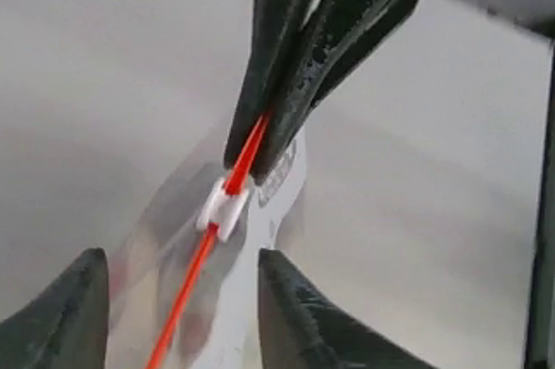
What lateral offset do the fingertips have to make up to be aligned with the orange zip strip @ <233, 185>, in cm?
Right by 1.4cm
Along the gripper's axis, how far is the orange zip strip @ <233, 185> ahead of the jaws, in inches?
Approximately 1.3in
